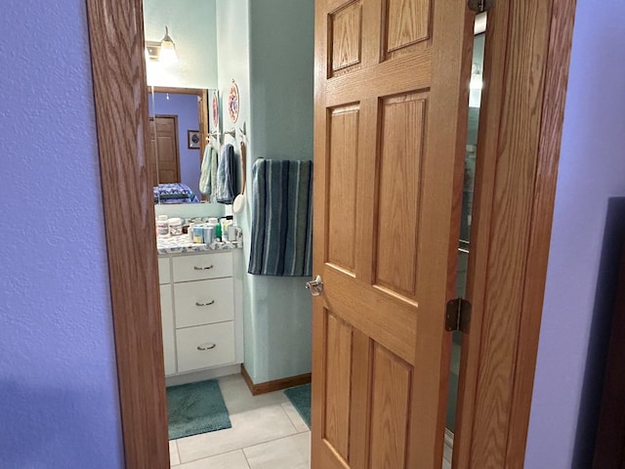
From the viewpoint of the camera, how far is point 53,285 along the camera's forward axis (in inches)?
26.7

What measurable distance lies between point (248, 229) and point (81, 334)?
1.84 meters

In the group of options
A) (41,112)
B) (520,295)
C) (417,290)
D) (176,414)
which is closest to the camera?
(41,112)

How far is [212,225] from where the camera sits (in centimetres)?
273

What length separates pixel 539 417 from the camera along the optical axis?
116cm

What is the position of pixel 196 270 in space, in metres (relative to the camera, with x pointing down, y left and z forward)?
(0.21, 0.68, 2.57)

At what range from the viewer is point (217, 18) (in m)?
2.85

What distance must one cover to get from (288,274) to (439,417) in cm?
142

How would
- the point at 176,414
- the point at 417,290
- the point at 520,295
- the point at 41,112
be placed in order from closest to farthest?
the point at 41,112 < the point at 520,295 < the point at 417,290 < the point at 176,414

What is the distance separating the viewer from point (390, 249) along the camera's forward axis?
1.33 meters

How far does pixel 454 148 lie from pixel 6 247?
93 centimetres

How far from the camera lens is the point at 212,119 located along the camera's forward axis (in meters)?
2.97

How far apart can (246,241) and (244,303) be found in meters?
0.40

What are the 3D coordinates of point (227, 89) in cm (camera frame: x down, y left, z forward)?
(-92, 54, 277)

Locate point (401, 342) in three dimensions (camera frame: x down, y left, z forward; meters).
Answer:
(0.32, -0.27, 1.31)

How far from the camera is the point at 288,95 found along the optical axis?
241cm

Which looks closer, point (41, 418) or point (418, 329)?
point (41, 418)

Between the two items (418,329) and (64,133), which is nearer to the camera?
(64,133)

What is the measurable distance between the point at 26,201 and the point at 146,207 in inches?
6.6

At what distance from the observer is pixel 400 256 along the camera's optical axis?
1.29m

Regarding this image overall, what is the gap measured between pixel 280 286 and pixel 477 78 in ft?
5.06

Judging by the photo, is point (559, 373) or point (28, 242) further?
point (559, 373)

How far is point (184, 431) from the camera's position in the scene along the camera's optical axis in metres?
2.23
